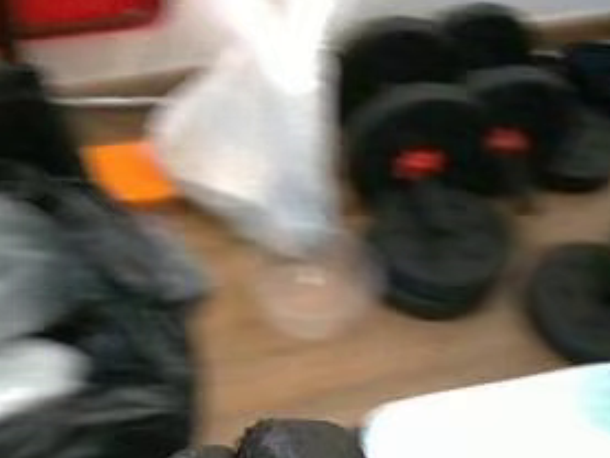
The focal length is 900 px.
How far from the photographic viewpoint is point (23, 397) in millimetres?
777

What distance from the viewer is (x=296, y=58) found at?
1.116 m

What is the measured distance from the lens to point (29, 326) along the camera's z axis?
0.862 m

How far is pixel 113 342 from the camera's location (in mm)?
825

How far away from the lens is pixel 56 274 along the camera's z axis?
854 millimetres

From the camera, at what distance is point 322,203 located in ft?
3.800

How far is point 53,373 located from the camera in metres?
0.814

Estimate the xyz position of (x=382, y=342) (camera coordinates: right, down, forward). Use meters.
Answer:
(0.093, 0.140, 1.104)

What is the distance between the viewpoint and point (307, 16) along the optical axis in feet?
3.686

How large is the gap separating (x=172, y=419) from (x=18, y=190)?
0.259 metres

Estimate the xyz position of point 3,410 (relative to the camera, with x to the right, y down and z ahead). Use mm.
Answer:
(-267, 161, 759)

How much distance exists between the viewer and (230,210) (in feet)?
3.863

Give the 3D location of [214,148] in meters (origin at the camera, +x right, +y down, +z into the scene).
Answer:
(-0.118, -0.103, 1.172)
